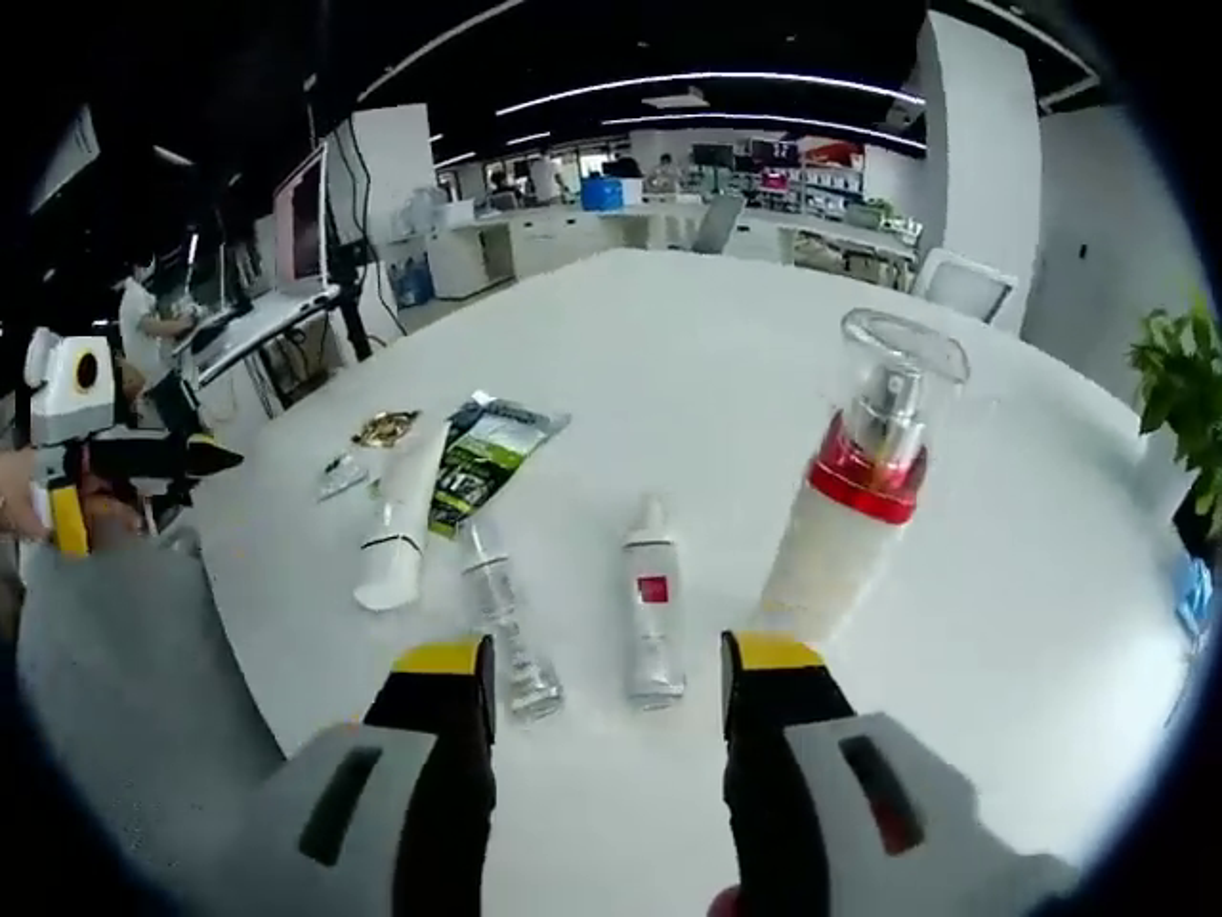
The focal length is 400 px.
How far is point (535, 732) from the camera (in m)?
0.154
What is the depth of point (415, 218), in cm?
306.2
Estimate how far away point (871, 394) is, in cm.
9.0
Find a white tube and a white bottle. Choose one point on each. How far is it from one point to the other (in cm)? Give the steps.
White tube: at (392, 553), depth ~ 21.2 cm
White bottle: at (652, 558), depth ~ 20.0 cm
Offset across the image ~ 15.2 cm
Depth offset = 21.2 - 20.0 = 1.2 cm
Straight-line distance = sqrt(offset across the image**2 + depth offset**2) = sqrt(15.2**2 + 1.2**2) = 15.2 cm
